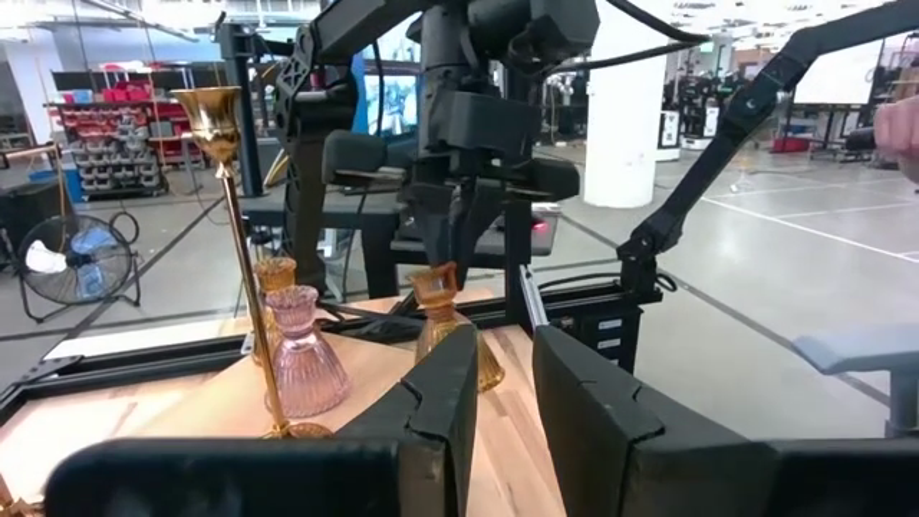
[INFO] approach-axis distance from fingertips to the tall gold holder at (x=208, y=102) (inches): 6
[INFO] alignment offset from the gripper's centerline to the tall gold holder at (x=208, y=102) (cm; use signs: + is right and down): (-14, -5)
